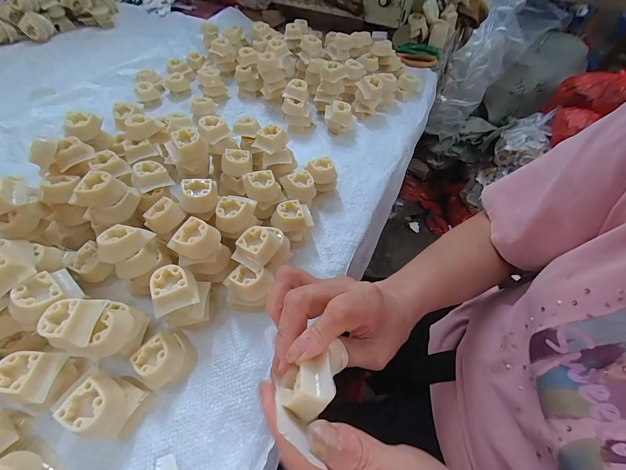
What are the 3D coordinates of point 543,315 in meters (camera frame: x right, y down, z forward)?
(0.182, 0.063, 0.221)

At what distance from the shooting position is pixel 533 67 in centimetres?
124.0

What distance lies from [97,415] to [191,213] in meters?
0.184

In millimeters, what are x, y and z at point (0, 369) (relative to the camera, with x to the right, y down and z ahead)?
(-248, 107, 222)

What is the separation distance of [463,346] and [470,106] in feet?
3.949

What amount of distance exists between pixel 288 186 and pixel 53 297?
9.92 inches

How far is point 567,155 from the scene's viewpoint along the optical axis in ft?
0.785

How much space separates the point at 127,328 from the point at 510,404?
331mm

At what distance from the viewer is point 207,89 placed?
523mm

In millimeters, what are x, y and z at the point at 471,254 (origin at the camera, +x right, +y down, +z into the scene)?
(161, 20, 284)

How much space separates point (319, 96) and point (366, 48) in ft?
0.738

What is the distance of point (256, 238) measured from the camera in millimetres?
289

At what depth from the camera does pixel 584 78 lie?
1036mm

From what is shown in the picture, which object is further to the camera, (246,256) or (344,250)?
(344,250)

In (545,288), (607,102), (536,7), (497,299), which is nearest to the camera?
(545,288)

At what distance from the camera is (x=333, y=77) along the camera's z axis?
0.469 m

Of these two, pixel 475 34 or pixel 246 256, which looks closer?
pixel 246 256

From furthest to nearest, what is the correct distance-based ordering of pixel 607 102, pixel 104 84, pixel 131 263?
1. pixel 607 102
2. pixel 104 84
3. pixel 131 263

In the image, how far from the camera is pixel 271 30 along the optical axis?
62.2 cm

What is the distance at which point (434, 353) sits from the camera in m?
0.350

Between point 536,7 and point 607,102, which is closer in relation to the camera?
point 607,102

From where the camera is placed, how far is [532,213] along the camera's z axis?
0.254 metres

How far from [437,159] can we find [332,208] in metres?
1.145
